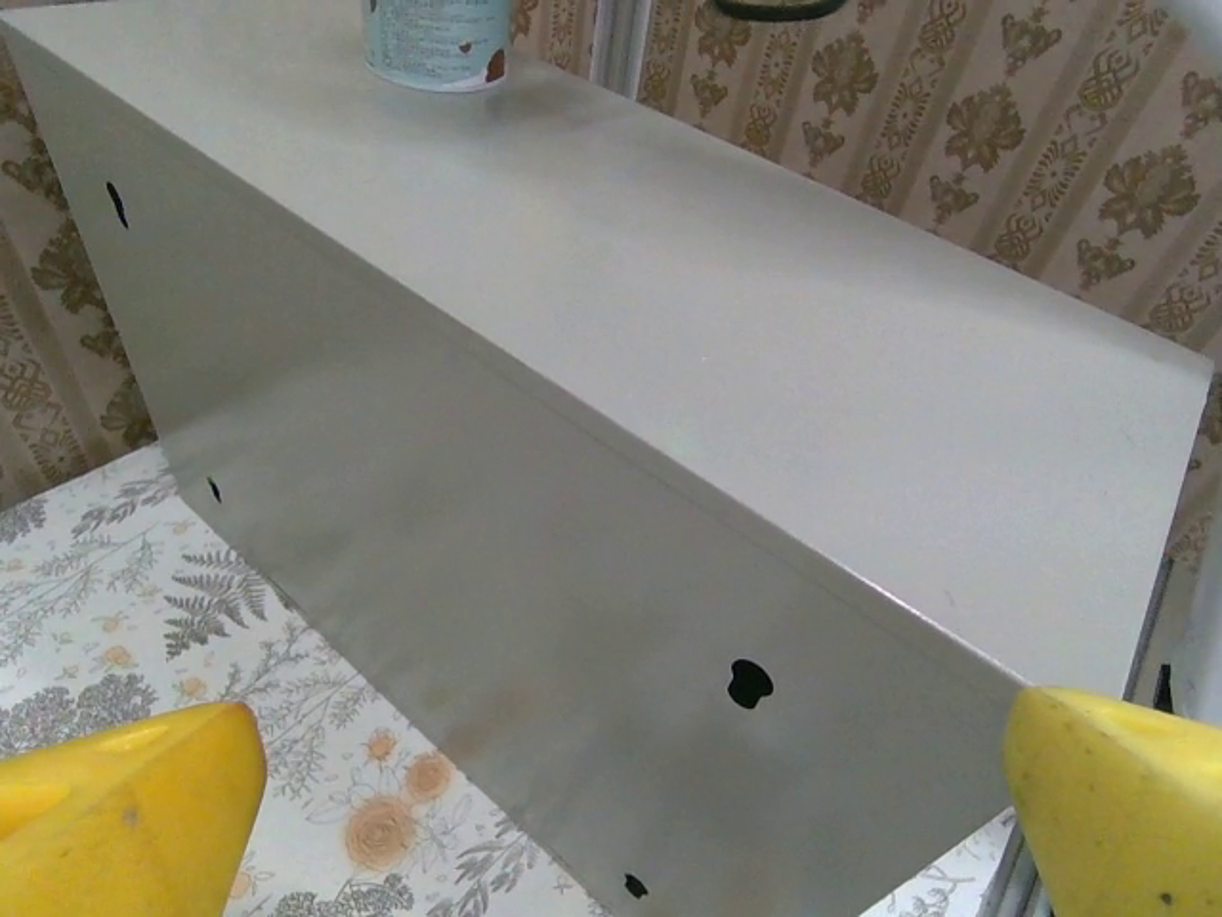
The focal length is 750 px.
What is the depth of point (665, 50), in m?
0.805
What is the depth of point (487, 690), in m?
0.377
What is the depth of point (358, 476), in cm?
34.8
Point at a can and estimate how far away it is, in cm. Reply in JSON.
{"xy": [443, 46], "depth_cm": 36.5}
